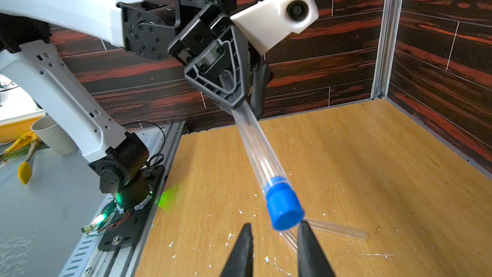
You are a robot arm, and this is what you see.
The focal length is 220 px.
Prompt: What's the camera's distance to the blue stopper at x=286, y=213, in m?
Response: 0.098 m

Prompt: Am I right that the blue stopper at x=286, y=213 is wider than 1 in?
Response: No

